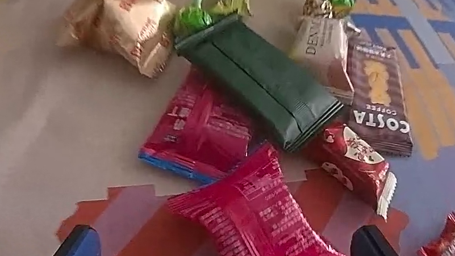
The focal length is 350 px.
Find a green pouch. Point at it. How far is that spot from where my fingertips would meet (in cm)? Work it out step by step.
Where the fingertips would meet: pixel (225, 224), depth ≈ 13.1 cm
Green pouch: pixel (264, 83), depth ≈ 17.8 cm
Ahead = object depth - fingertip depth = 17.8 - 13.1 = 4.7 cm
Right of the fingertips ≈ 2.0 cm
Down from the fingertips ≈ -6.1 cm
Total distance = √(ahead² + right² + down²) = √(4.7² + 2.0² + (-6.1)²) = 8.0 cm
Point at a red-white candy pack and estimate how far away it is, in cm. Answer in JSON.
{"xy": [355, 166], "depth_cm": 16.2}
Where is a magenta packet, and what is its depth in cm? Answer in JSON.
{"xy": [264, 242], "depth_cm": 13.3}
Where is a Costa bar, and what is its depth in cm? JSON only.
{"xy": [378, 100], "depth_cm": 19.8}
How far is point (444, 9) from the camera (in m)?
0.285
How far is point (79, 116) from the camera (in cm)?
18.8
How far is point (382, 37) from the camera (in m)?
0.248
